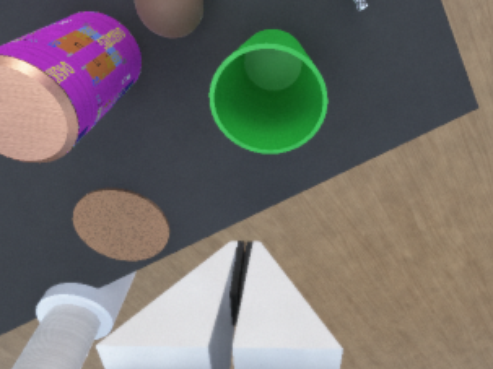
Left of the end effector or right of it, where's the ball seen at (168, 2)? left
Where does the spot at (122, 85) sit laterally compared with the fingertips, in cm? left: 10.7 cm
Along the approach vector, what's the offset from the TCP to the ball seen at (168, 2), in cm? roughly 17.1 cm
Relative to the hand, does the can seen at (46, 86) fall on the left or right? left
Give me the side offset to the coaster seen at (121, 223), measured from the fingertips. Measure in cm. left: 16.5 cm
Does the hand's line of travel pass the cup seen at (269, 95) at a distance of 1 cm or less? no
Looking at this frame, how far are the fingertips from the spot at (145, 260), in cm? roughly 35.0 cm
